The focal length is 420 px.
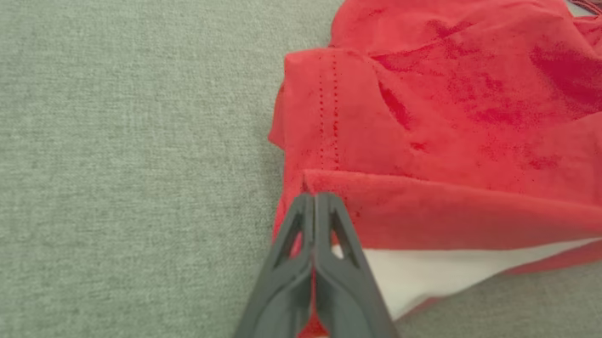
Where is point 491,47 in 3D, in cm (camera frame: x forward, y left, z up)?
(21.9, -10.1, 6.4)

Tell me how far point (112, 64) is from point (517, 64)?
200 millimetres

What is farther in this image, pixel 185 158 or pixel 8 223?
pixel 185 158

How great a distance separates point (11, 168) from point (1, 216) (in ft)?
0.064

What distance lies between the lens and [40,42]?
0.629 feet

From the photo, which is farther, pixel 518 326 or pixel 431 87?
pixel 431 87

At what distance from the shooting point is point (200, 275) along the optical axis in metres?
0.138

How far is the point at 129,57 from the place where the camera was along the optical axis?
0.198 metres

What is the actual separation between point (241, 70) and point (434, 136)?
0.100m

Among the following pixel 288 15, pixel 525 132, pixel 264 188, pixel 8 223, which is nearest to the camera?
pixel 8 223

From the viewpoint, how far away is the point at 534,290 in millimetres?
170

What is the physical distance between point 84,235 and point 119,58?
0.314 ft

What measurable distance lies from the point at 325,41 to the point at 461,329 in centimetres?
17.5

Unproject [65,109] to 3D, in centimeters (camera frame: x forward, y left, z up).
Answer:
(16.8, 9.6, 2.4)

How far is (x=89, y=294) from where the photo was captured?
0.127m

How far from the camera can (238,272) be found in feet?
0.467

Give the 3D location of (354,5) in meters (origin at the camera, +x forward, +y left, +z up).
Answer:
(0.243, -0.031, 0.094)

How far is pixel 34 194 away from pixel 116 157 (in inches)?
1.20

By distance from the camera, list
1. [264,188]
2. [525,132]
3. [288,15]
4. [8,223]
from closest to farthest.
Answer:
[8,223] < [264,188] < [525,132] < [288,15]

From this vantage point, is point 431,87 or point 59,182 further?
point 431,87

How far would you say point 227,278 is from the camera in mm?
140

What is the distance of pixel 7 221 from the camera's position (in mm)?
134

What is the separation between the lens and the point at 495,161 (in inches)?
7.46
